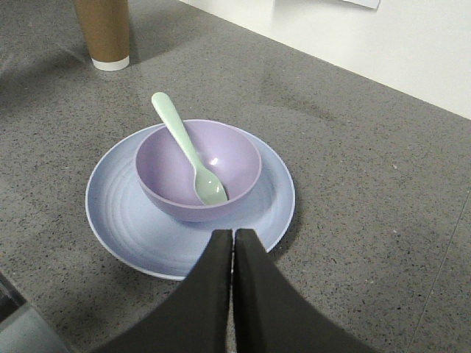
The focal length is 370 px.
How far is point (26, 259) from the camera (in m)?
0.34
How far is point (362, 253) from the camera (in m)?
0.38
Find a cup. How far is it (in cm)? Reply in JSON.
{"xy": [104, 18], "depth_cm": 52.2}
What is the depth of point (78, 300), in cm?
31.9
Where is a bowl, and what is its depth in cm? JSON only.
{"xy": [228, 154], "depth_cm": 43.7}
